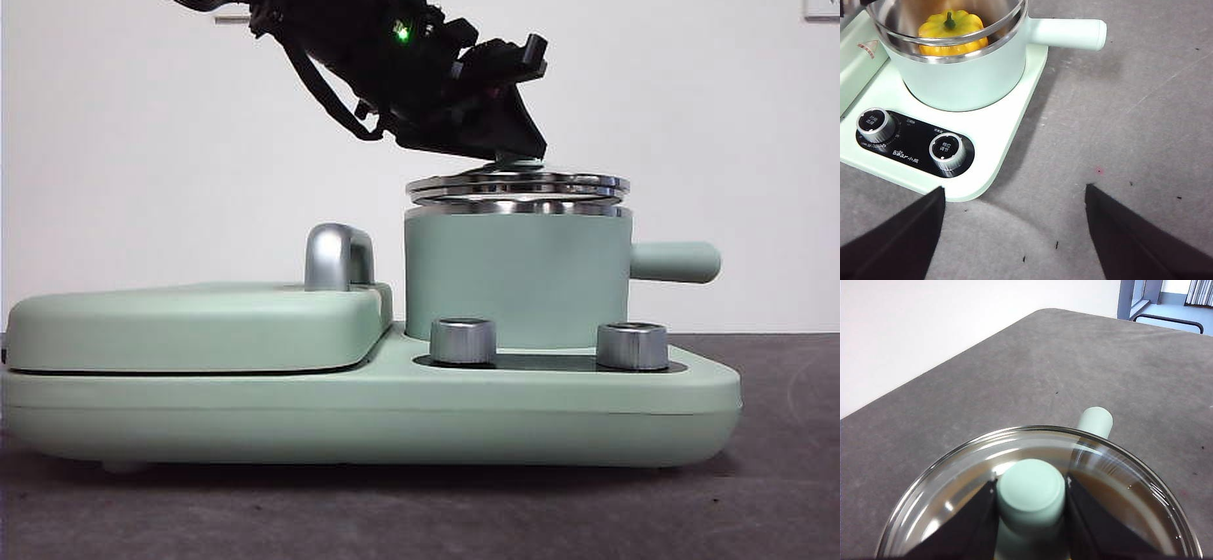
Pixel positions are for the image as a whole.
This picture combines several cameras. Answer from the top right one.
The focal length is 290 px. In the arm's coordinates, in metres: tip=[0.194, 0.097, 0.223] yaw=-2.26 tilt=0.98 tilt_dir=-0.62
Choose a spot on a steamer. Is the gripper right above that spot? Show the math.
Steamer: pixel (963, 78)
Spot straight below the gripper: (1031, 270)
Gap right in the picture ≈ -0.057 m
Gap up in the picture ≈ 0.151 m
Picture right, in the arm's axes = (cos(yaw), sin(yaw)) = (cos(-2.26), sin(-2.26)) = (-0.636, -0.772)
Picture up, in the arm's axes = (-sin(yaw), cos(yaw)) = (0.772, -0.636)
Move = gap right * picture right + gap up * picture up = -0.057 * (-0.636, -0.772) + 0.151 * (0.772, -0.636) = (0.153, -0.052) m
Goal = tip + move = (0.194, 0.097) + (0.153, -0.052) = (0.347, 0.045) m
Length of the move = sqrt(0.153^2 + (-0.052)^2) = 0.162 m
Lined up (within 0.02 m)? 0.162 >= 0.02, so no
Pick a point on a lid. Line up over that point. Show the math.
Lid: pixel (1007, 22)
Spot straight below the gripper: (1031, 270)
Gap right in the picture ≈ -0.012 m
Gap up in the picture ≈ 0.184 m
Picture right, in the arm's axes = (cos(yaw), sin(yaw)) = (cos(-2.26), sin(-2.26)) = (-0.636, -0.772)
Picture up, in the arm's axes = (-sin(yaw), cos(yaw)) = (0.772, -0.636)
Move = gap right * picture right + gap up * picture up = -0.012 * (-0.636, -0.772) + 0.184 * (0.772, -0.636) = (0.150, -0.108) m
Goal = tip + move = (0.194, 0.097) + (0.150, -0.108) = (0.344, -0.011) m
Length of the move = sqrt(0.150^2 + (-0.108)^2) = 0.185 m
Already lined up (within 0.02 m)? 0.185 >= 0.02, so no
